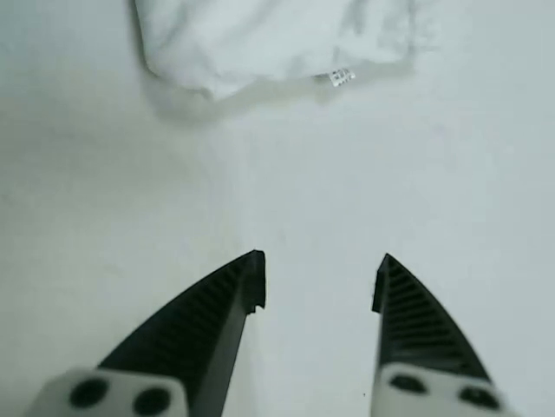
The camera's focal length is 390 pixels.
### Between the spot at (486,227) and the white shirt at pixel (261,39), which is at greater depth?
The spot at (486,227).

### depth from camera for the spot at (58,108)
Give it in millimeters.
Approximately 217 mm.

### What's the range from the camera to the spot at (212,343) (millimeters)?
Approximately 91 mm.

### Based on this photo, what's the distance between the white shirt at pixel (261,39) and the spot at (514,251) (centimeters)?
Approximately 19.6 cm.

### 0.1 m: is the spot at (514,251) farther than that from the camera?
Yes.

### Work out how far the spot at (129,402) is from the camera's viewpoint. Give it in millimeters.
Approximately 71 mm.

